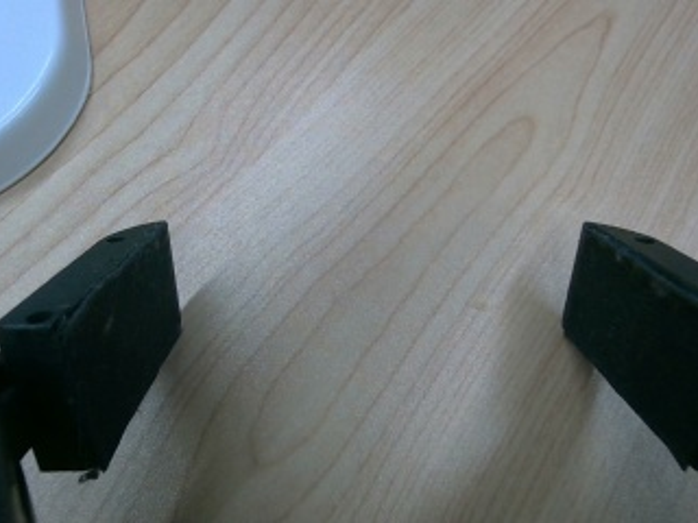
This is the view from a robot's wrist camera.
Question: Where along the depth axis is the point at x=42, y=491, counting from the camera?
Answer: about 85 mm

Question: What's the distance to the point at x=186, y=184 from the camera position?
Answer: about 112 mm

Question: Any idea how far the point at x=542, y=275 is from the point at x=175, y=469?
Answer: about 85 mm

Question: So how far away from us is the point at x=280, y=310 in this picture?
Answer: about 100 mm

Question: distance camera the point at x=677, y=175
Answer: about 117 mm

